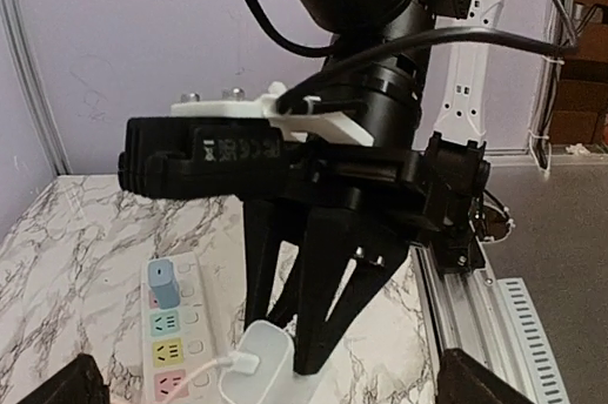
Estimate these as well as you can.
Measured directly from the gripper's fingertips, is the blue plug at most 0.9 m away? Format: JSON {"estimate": true}
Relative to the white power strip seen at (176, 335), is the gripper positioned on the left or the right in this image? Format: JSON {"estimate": "right"}
